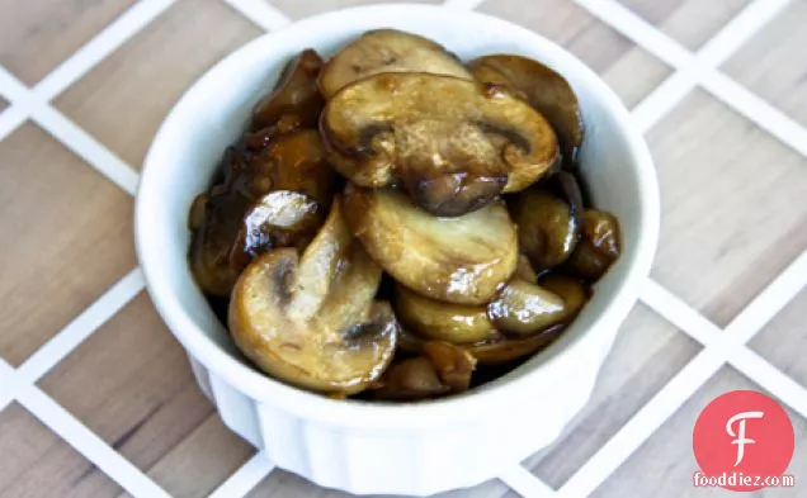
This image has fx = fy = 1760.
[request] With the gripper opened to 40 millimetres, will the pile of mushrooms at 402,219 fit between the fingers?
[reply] no
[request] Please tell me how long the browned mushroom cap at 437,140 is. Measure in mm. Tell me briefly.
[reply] Somewhere around 39 millimetres.
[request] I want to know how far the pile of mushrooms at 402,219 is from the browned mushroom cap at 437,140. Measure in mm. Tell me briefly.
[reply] Somewhere around 14 millimetres.
